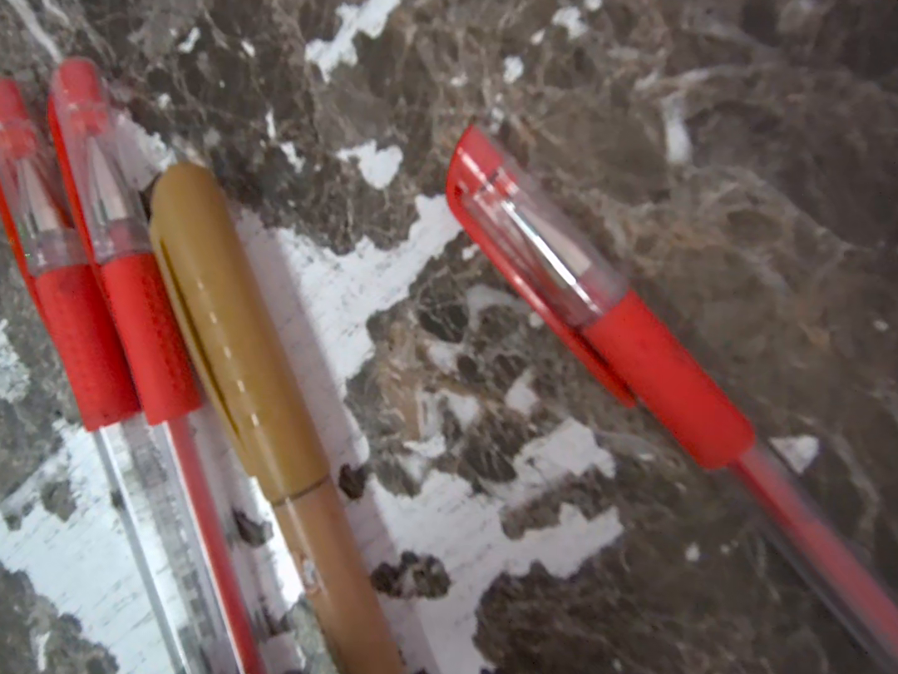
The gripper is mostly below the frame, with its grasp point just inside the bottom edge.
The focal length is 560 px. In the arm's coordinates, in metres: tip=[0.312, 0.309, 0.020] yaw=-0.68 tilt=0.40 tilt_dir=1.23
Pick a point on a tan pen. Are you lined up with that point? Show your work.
Tan pen: at (348, 578)
Where the gripper would land: (424, 615)
Gap right in the picture ≈ -0.013 m
Gap up in the picture ≈ 0.010 m
Picture right, in the arm's axes = (cos(yaw), sin(yaw)) = (cos(-0.68), sin(-0.68)) = (0.778, -0.629)
Picture up, in the arm's axes = (-sin(yaw), cos(yaw)) = (0.629, 0.778)
Move = gap right × picture right + gap up × picture up = -0.013 × (0.778, -0.629) + 0.010 × (0.629, 0.778) = (-0.004, 0.016) m
Target = tip + move = (0.312, 0.309) + (-0.004, 0.016) = (0.308, 0.325) m
Length of the move = √((-0.004)² + 0.016²) = 0.016 m
Lined up (within 0.02 m)? 0.016 < 0.02, so yes
